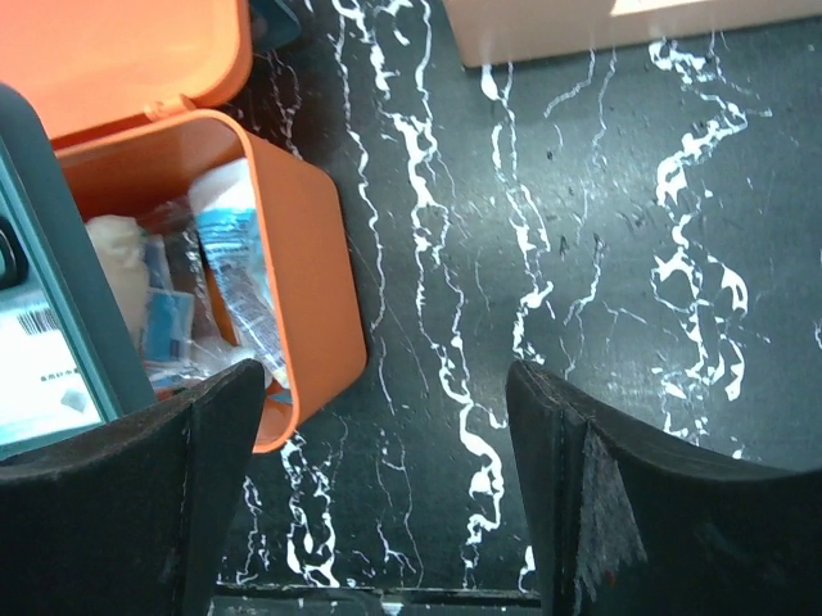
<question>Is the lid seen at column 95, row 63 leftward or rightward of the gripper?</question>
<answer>Left</answer>
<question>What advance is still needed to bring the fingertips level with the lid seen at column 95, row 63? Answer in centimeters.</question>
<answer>20.2 centimeters</answer>
